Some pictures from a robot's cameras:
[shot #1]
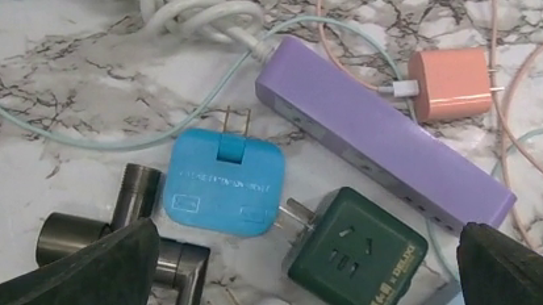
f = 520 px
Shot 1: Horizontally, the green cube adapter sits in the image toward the right.
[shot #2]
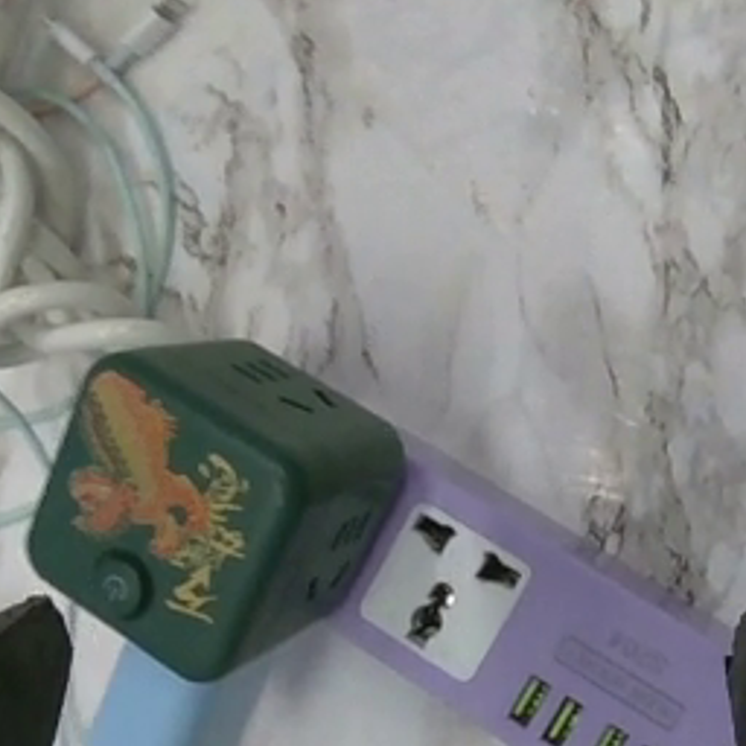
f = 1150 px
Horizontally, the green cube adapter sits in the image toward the left.
